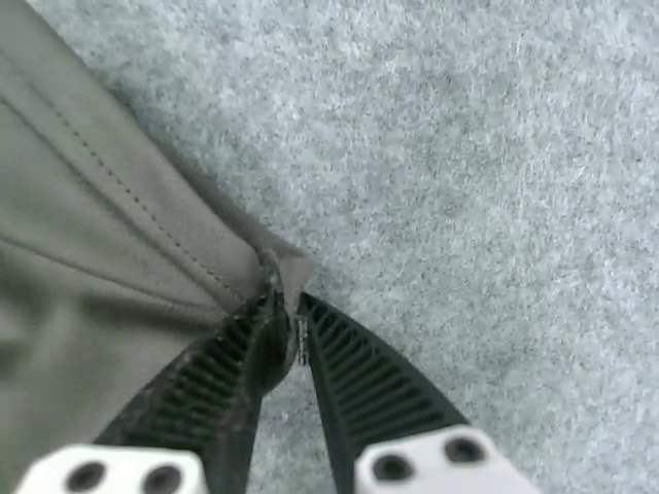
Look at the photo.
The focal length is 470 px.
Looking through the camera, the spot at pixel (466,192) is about 15.4 cm away.
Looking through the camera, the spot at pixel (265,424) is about 14.4 cm away.
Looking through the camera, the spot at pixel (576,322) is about 17.1 cm away.
